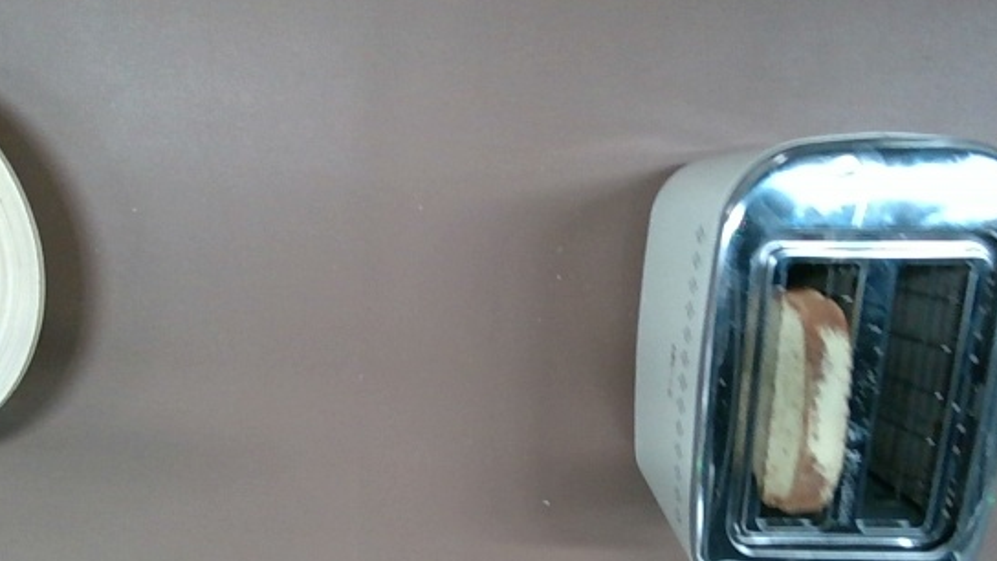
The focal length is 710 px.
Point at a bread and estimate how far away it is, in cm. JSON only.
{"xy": [801, 440], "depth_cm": 35.2}
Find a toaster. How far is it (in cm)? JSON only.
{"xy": [911, 230], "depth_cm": 32.8}
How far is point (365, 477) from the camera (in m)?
0.563
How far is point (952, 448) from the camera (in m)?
0.358
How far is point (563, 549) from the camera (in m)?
0.570
